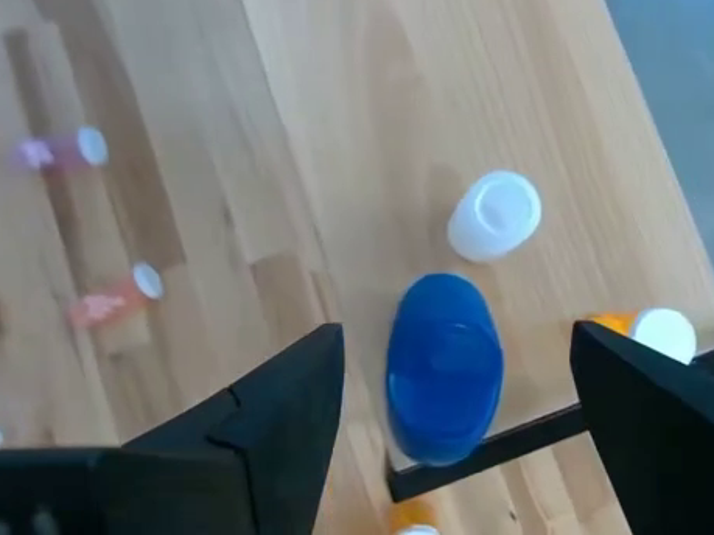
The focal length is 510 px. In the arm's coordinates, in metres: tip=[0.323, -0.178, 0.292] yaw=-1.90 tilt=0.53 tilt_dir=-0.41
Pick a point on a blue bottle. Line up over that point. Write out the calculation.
Blue bottle: pixel (444, 350)
Going straight down, the gripper lands at: (441, 343)
Error right in the picture ≈ 0.001 m
Error up in the picture ≈ -0.003 m
Picture right, in the arm's axes = (cos(yaw), sin(yaw)) = (cos(-1.90), sin(-1.90)) = (-0.323, -0.946)
Picture up, in the arm's axes = (-sin(yaw), cos(yaw)) = (0.946, -0.323)
Move = error right · picture right + error up · picture up = 0.001 · (-0.323, -0.946) + (-0.003) · (0.946, -0.323) = (-0.003, 0.000) m
Goal = tip + move = (0.323, -0.178) + (-0.003, 0.000) = (0.320, -0.178) m
Distance to move = √((-0.003)² + 0.000²) = 0.003 m
Lined up to begin with (within 0.02 m)? 0.003 < 0.02, so yes
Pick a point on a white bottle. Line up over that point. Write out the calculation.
White bottle: pixel (495, 218)
Going straight down, the gripper lands at: (441, 343)
Error right in the picture ≈ 0.024 m
Error up in the picture ≈ 0.050 m
Picture right, in the arm's axes = (cos(yaw), sin(yaw)) = (cos(-1.90), sin(-1.90)) = (-0.323, -0.946)
Picture up, in the arm's axes = (-sin(yaw), cos(yaw)) = (0.946, -0.323)
Move = error right · picture right + error up · picture up = 0.024 · (-0.323, -0.946) + 0.050 · (0.946, -0.323) = (0.040, -0.039) m
Goal = tip + move = (0.323, -0.178) + (0.040, -0.039) = (0.363, -0.217) m
Distance to move = √(0.040² + (-0.039)²) = 0.056 m
Lined up to begin with (within 0.02 m)? 0.056 ≥ 0.02, so no
